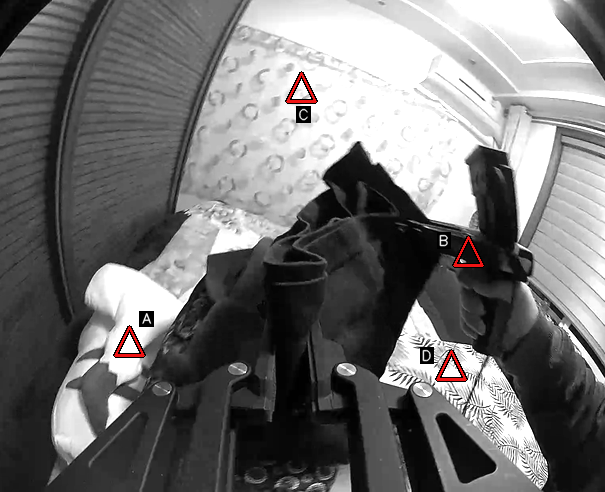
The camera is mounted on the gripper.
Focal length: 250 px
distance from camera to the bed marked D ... 38.6 cm
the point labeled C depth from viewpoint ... 168.0 cm
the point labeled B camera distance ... 20.8 cm
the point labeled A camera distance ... 25.1 cm
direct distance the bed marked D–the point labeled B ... 31.6 cm
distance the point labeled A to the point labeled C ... 199.1 cm
